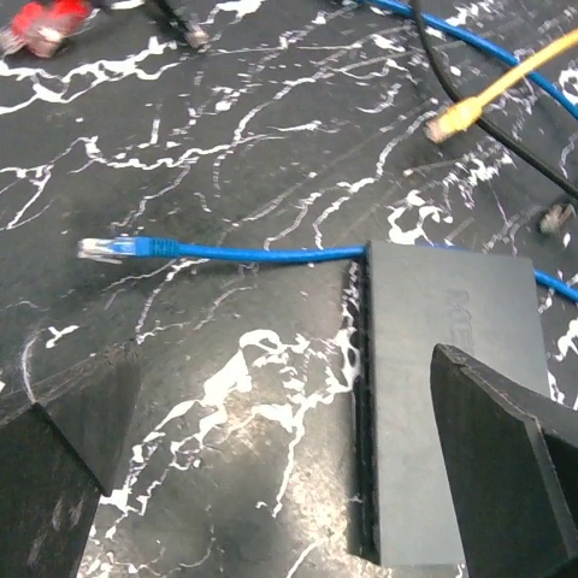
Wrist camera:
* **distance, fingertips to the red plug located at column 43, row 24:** 26.4 cm
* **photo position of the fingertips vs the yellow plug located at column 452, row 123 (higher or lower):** lower
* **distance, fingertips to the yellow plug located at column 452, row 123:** 22.4 cm
